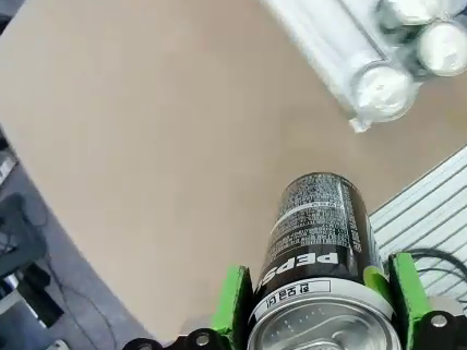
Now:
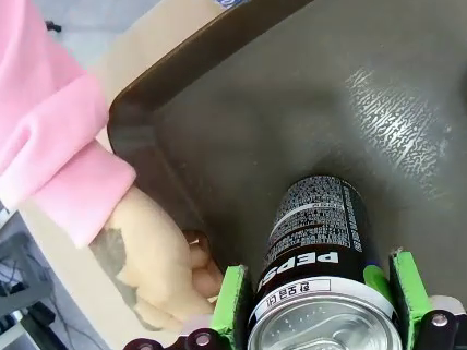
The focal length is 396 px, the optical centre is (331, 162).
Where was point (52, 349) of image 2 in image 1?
[49, 314]
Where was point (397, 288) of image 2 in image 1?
on the gripper
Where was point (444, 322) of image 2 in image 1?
on the gripper
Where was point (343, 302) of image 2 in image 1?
moved
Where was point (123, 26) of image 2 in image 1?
out of view
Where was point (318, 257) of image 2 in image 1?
on the gripper
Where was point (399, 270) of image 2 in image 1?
on the gripper
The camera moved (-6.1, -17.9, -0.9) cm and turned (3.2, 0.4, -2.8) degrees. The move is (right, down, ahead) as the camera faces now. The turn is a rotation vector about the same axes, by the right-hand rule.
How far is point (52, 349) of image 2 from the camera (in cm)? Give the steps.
In image 1: (49, 314)
Lens distortion: too large to triangulate
Estimated depth ≈ 153.0 cm
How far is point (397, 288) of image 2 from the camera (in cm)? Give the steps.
In image 1: it moves with the camera, so can't triangulate
Estimated depth ≈ 13.0 cm
